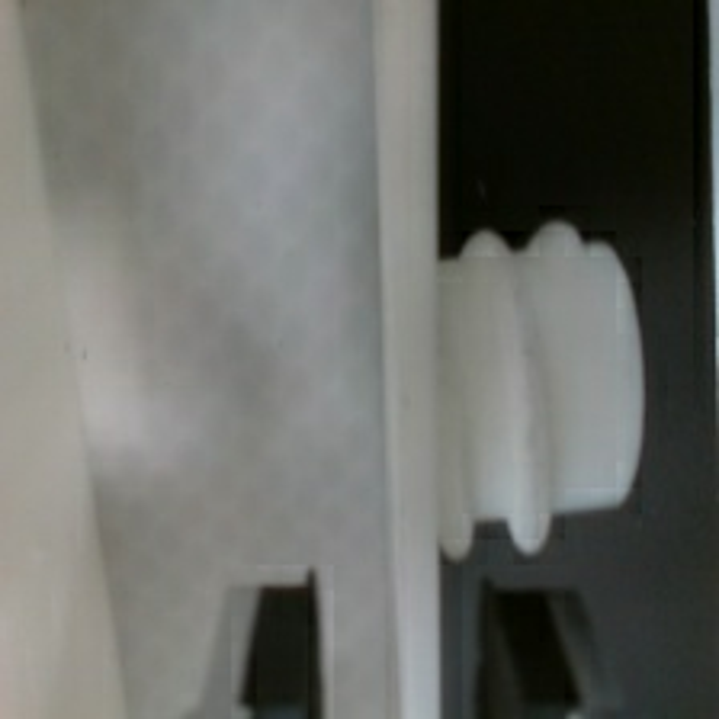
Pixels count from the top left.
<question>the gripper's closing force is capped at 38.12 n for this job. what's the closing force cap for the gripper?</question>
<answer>the closing force is capped at 38.12 n.</answer>
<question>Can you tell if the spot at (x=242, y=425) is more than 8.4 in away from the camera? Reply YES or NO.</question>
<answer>NO.</answer>
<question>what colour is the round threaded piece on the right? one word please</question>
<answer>white</answer>
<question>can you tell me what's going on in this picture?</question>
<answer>it's a blurry close-up with a pale threaded piece, like a bottle neck, sticking out sideways in front of a dark area. a light upright strip runs down the middle, with a greyish surface to its left. two dark gripper fingertips poke in at the bottom.</answer>
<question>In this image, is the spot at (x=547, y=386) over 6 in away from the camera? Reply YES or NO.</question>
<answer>NO.</answer>
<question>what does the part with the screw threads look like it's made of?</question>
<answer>smooth plastic, it seems</answer>
